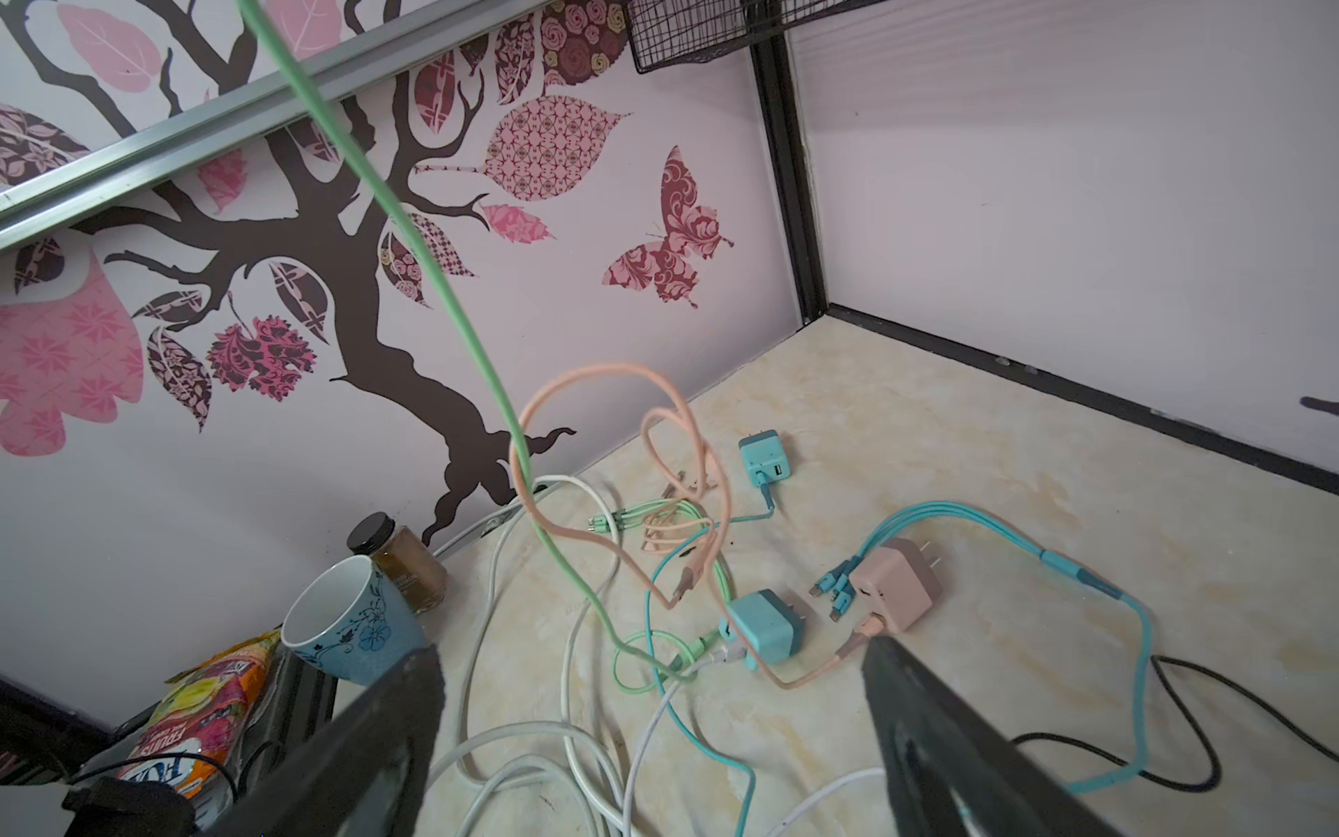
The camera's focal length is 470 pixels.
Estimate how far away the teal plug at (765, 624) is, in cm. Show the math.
Real size: about 3.8 cm
Edges: (747, 639), (788, 606)
Size in the image = sqrt((788 - 747)^2 + (639 - 606)^2) = 53 px
Depth = focal length * real size / size in the image = 470 * 3.8 / 53 = 33.7 cm
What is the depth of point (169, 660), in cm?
53.8
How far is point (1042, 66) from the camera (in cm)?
36.0
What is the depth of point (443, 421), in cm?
57.3
